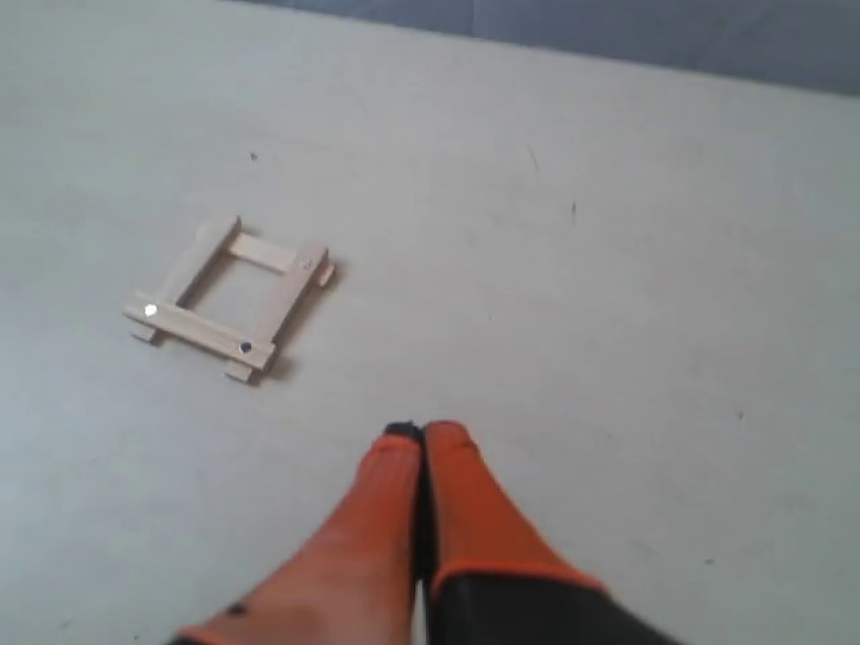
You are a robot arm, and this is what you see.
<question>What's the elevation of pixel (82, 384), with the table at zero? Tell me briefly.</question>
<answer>Its height is 0.0 cm.</answer>
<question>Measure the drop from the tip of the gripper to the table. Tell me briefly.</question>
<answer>I'd estimate 26.0 cm.</answer>
